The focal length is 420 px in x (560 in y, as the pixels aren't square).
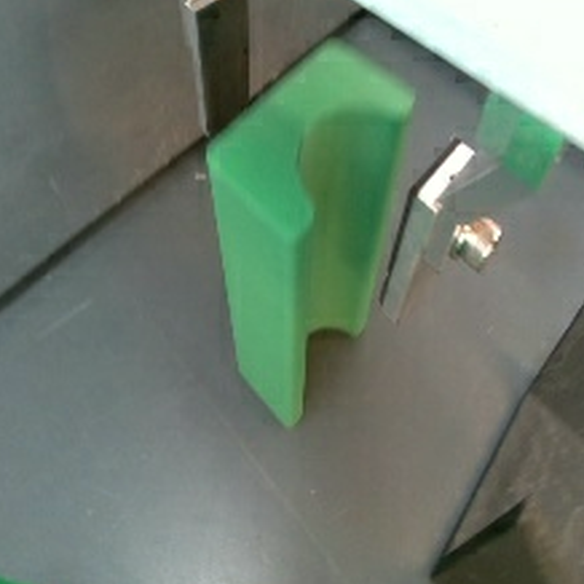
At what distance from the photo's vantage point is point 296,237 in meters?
0.11

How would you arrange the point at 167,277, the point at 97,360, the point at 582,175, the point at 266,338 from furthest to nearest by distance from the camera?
the point at 582,175 → the point at 167,277 → the point at 97,360 → the point at 266,338

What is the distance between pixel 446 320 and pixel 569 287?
2.74 inches

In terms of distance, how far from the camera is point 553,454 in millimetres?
180

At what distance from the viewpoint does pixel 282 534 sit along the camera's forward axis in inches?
6.74

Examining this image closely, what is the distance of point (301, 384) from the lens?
6.68 inches

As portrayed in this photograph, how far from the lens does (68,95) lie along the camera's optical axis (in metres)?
0.22

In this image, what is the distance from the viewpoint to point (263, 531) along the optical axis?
0.562 ft

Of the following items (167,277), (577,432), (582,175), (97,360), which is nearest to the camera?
(577,432)

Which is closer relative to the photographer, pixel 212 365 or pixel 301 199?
pixel 301 199

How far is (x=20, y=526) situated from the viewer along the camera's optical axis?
170 millimetres

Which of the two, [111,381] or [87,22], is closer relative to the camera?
[111,381]

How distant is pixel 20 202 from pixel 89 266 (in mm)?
42

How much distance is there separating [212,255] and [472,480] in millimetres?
150

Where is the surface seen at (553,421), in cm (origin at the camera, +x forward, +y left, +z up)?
(18.5, -11.3, -4.2)

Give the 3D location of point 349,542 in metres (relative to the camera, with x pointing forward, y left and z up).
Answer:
(0.170, -0.023, -0.075)

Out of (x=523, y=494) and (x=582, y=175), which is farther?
(x=582, y=175)

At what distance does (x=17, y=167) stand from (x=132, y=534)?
0.15 m

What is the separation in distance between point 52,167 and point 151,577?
0.528 feet

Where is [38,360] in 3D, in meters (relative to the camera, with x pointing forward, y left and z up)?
(0.202, 0.125, -0.025)

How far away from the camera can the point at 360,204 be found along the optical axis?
0.508 feet

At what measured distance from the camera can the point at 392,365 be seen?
204mm
